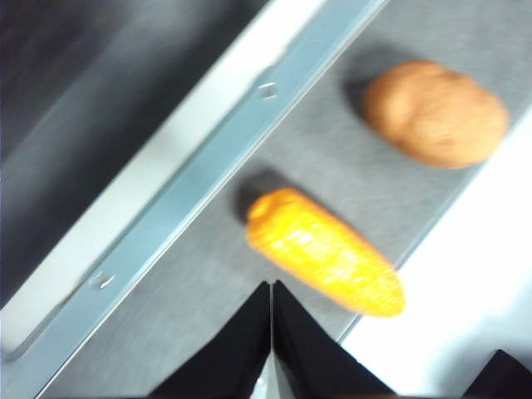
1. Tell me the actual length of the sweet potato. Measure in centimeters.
8.2
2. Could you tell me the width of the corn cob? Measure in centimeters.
4.4
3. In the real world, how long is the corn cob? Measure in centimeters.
12.1
